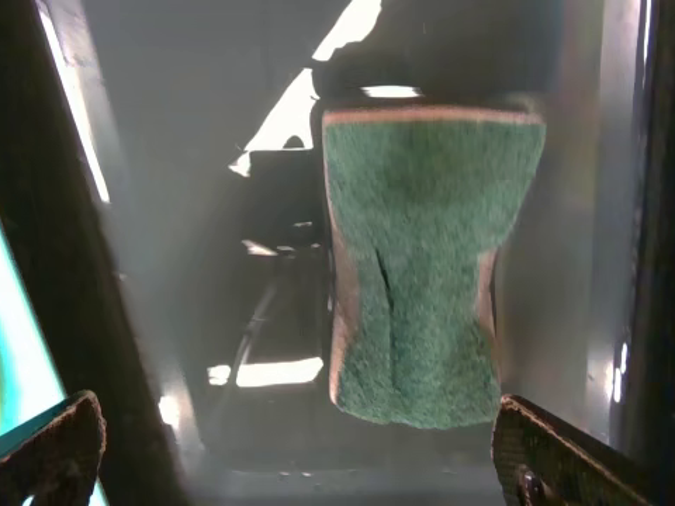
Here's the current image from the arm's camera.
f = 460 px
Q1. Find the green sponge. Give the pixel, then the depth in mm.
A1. [419, 267], 125 mm

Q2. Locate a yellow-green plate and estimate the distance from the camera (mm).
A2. I can't tell, because I don't see any yellow-green plate.

